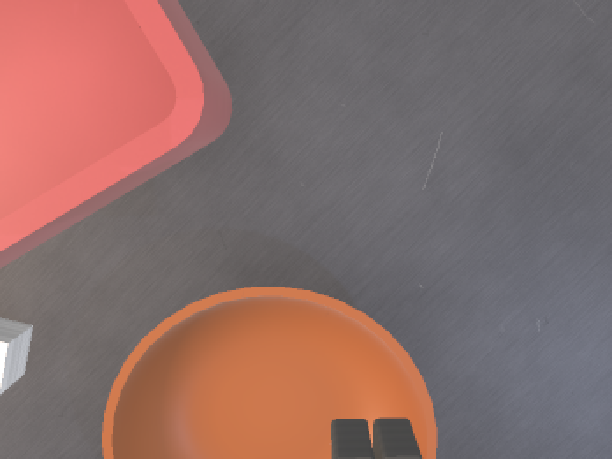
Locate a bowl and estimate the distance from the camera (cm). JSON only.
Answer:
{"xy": [252, 431], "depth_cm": 21.1}

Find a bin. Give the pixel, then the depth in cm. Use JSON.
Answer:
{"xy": [16, 90], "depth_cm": 19.4}

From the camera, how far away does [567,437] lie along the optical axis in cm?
21.6

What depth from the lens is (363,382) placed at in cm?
20.6

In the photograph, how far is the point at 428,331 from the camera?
8.26 inches

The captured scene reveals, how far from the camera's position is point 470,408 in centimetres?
21.4

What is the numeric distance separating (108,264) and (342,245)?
7.9 cm

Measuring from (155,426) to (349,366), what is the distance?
6.8 centimetres

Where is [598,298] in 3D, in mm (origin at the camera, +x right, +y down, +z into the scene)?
(101, 24, 208)

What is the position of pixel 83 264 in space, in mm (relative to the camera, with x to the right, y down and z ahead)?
(-74, 12, 206)

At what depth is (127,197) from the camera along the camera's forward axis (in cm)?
20.2

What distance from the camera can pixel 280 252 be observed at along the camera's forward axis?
0.205 m

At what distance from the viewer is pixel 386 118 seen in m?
0.199

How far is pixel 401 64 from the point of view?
0.643ft
